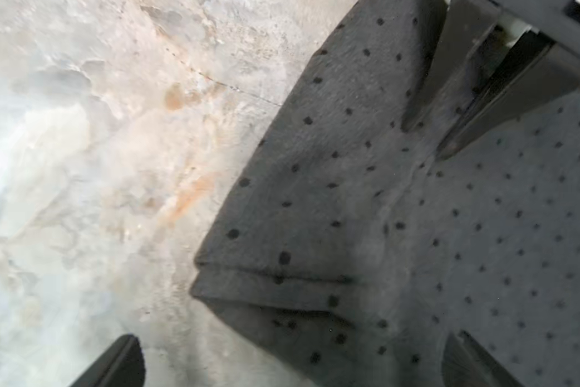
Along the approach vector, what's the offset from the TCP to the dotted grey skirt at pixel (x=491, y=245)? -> Approximately 4.1 inches.
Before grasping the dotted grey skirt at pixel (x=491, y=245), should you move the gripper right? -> yes
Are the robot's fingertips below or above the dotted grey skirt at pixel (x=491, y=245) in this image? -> Below.
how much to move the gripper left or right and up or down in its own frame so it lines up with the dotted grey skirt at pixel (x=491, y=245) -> Right 4.7 inches and down 2.2 inches.
